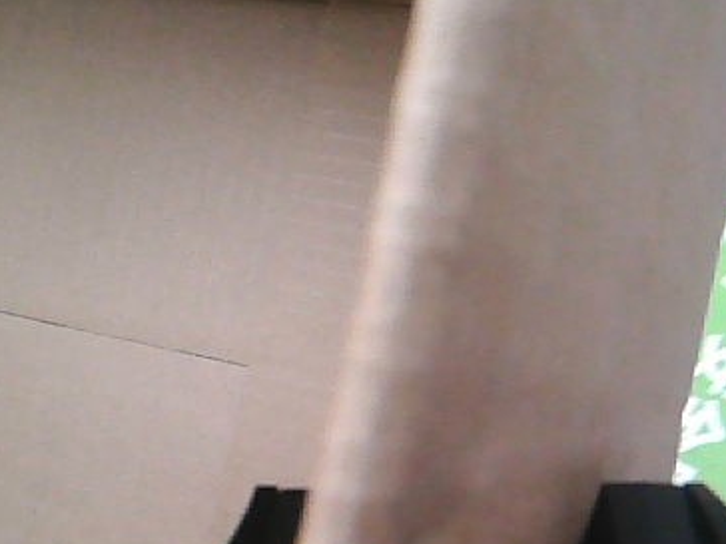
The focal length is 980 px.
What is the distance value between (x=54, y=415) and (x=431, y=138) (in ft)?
1.136

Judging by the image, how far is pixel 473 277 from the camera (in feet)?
0.245

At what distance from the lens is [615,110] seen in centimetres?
10.4

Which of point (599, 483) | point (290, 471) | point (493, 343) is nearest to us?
point (493, 343)

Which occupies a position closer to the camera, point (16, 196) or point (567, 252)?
point (567, 252)

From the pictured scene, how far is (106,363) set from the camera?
385 millimetres

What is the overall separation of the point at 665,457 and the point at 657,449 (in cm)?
1.5

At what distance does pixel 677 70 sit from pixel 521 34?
0.060 m

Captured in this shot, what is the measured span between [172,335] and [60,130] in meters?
0.099

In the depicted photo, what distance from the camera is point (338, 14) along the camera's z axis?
0.361m

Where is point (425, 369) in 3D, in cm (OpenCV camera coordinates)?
(0.4, 0.7, 7.0)

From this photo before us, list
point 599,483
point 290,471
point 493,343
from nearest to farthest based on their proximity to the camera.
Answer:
point 493,343 < point 599,483 < point 290,471

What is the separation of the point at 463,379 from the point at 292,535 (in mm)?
37

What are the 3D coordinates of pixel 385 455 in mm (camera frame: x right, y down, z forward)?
(2, 13, 69)

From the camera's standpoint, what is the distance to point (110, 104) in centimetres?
39.9

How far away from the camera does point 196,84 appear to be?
384 millimetres

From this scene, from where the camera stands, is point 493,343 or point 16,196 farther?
point 16,196

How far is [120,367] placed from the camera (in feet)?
1.253

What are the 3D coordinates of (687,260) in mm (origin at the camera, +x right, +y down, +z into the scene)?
(56, -2, 166)

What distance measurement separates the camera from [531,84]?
0.259 feet

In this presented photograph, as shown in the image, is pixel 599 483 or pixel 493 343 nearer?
pixel 493 343

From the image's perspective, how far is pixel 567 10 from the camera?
8.5cm

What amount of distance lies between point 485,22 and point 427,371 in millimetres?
26
